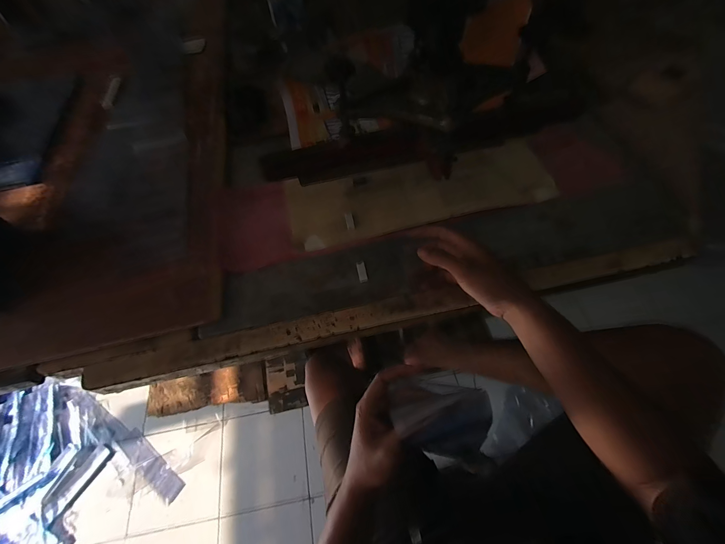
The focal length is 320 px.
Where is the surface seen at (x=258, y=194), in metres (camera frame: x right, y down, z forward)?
(-0.185, -0.138, 0.578)

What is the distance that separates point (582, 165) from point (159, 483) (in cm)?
156.9

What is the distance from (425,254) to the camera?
40.8 cm

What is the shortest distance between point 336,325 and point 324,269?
8.8cm

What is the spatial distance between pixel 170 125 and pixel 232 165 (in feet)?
0.627

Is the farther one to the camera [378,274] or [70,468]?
[70,468]

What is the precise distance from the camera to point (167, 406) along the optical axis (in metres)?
1.278

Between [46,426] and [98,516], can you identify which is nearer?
[98,516]

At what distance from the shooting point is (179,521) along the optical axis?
1.092 m

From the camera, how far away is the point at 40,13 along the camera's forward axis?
1.275 meters

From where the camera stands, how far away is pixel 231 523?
3.581ft

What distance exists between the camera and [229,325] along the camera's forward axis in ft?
1.478

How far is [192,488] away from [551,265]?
4.422ft

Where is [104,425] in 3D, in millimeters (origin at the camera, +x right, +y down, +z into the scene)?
(-993, 591, 1250)

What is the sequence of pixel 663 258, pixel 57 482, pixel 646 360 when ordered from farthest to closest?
pixel 57 482
pixel 646 360
pixel 663 258

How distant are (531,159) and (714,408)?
1.673 feet

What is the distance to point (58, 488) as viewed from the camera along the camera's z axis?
1.158 meters

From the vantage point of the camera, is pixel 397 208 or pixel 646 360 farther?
pixel 646 360

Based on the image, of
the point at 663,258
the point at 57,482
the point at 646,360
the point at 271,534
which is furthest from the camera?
the point at 57,482

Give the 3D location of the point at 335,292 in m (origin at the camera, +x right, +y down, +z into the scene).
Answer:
(-0.039, 0.029, 0.466)

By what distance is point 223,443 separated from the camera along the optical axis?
3.966ft

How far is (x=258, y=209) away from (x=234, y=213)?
0.133ft

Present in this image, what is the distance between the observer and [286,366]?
131.8 cm
